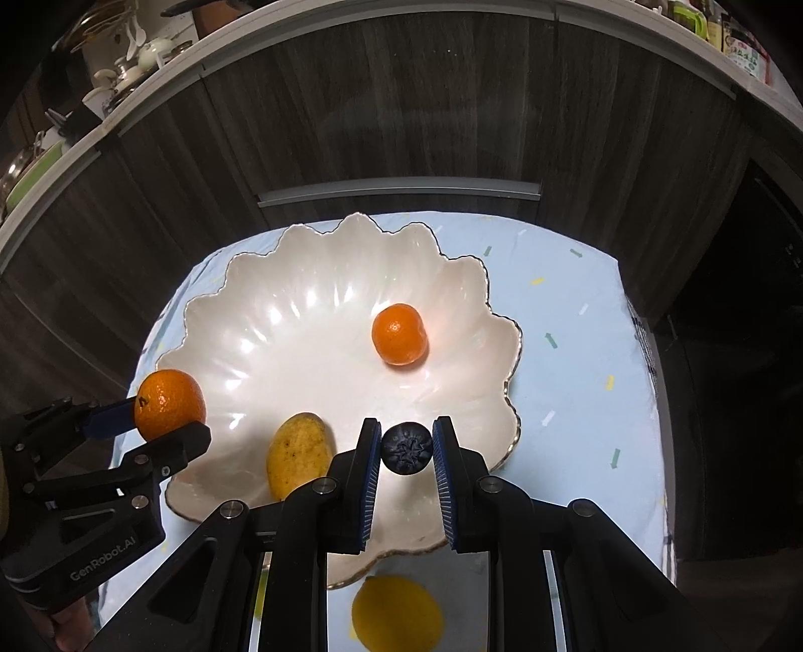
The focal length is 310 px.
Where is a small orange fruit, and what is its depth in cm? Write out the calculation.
Position in the image: (397, 333)
Endpoints: (390, 306), (407, 364)
Apparent span = √((407 - 390)² + (364 - 306)²) = 60 px
True span ≈ 4.5 cm
Depth = focal length × true span / apparent span = 310 × 4.5 / 60 = 23.2 cm
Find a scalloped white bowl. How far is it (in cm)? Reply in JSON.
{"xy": [280, 342], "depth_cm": 27.5}
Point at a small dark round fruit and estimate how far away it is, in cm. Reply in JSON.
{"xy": [405, 442], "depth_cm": 11.0}
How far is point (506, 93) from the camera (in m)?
0.330
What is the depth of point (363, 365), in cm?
25.5
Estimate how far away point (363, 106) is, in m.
0.386
